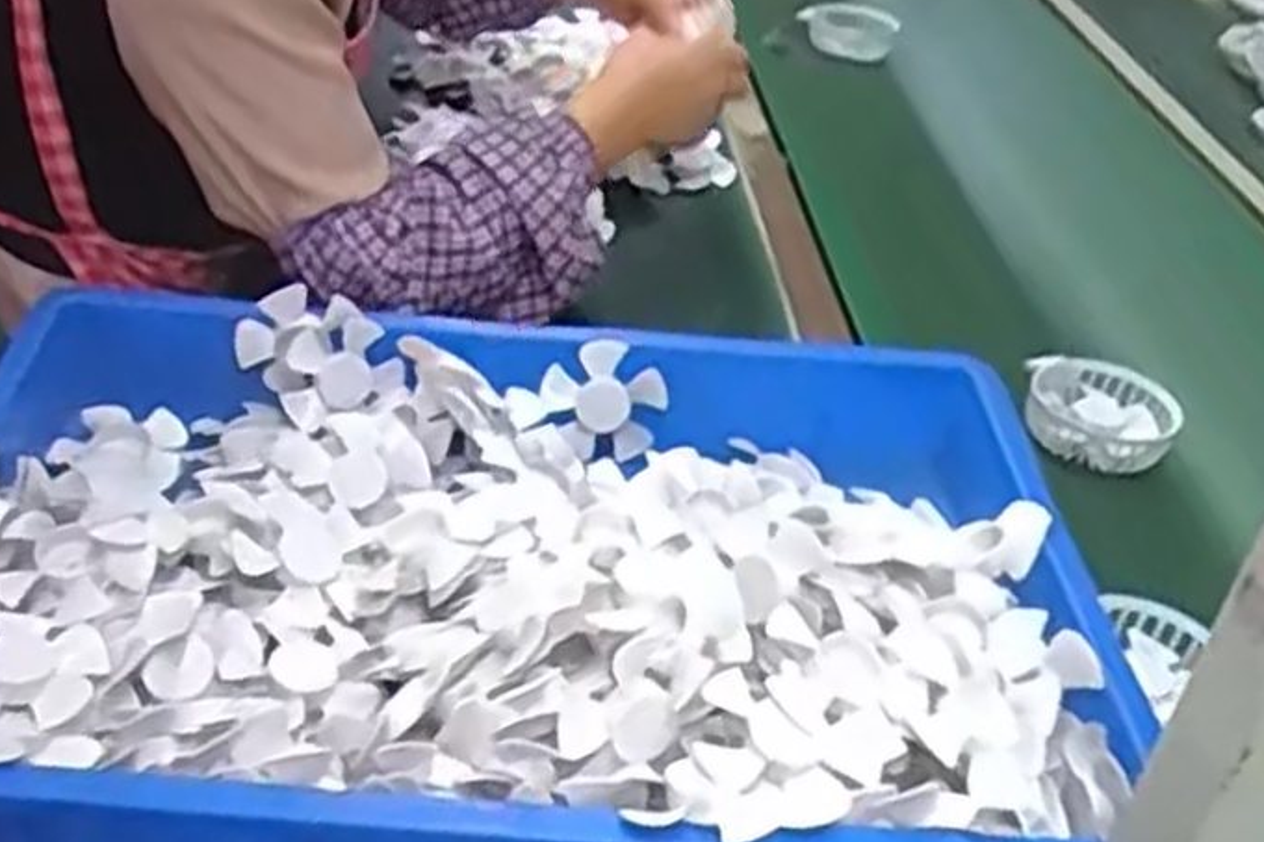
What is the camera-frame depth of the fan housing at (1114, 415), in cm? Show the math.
Edge pixels: (1025, 393), (1177, 436)
Physical size across the view ≈ 10.2 cm
Size in pixels = √((1177 - 1025)² + (436 - 393)²) = 158 px
Focal length ≈ 1410 px
Distance from the camera = focal length · physical size / size in pixels = 1410 · 10.2 / 158 = 91.0 cm
